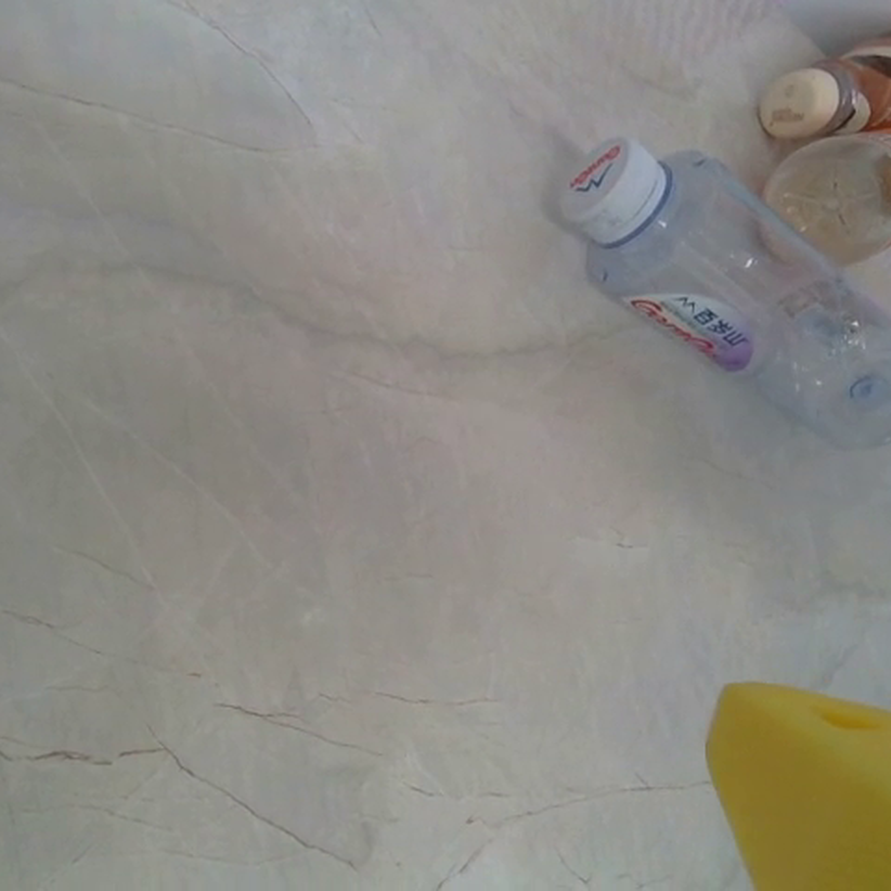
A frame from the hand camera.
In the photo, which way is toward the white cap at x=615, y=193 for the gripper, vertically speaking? up
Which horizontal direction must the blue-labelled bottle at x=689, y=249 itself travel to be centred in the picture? left
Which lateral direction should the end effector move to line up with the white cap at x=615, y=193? right
